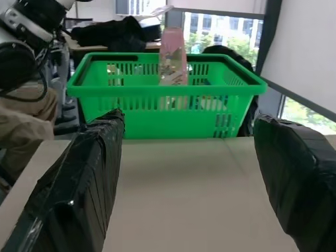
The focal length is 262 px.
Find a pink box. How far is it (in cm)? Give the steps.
Position in the image: (173, 57)
Edge pixels: (159, 56), (186, 56)
Size in the image = 186 - 159 = 27 px
True size ≈ 6.5 cm
Distance from the camera = focal length · true size / size in the image = 262 · 6.5 / 27 = 63.1 cm
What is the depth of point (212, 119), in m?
0.57
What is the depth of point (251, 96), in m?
0.54
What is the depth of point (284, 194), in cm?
7.5
